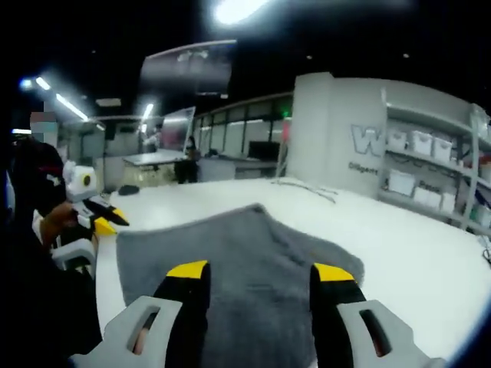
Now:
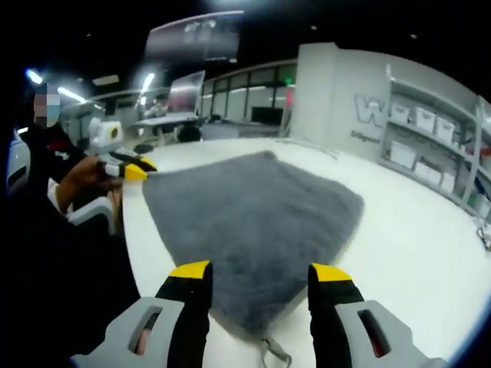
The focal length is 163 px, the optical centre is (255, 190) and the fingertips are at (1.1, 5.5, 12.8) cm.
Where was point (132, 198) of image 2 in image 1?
[104, 259]
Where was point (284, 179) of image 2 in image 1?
[272, 245]
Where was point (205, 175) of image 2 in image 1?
[182, 239]
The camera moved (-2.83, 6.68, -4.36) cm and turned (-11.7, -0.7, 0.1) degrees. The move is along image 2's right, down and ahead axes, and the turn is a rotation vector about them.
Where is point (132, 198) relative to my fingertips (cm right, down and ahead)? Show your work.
In image 1: (104, 259)
Lens distortion: too large to triangulate
Depth by eye: about 23.7 cm
Right of the camera: about -22.6 cm
Down from the camera: about 1.5 cm
Offset = (right, down, depth) - fingertips = (-22.6, 1.5, 23.7) - (1.1, 5.5, 12.8) = (-23.7, -4.0, 10.9) cm
Would the fingertips close on that exact spot? no
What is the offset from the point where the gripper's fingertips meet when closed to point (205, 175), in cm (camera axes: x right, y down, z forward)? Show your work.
In image 1: (182, 239)
Lens distortion: too large to triangulate
Depth by eye: about 33.5 cm
Right of the camera: about -10.7 cm
Down from the camera: about -3.3 cm
Offset = (right, down, depth) - fingertips = (-10.7, -3.3, 33.5) - (1.1, 5.5, 12.8) = (-11.8, -8.8, 20.7) cm
Would the fingertips close on that exact spot? no
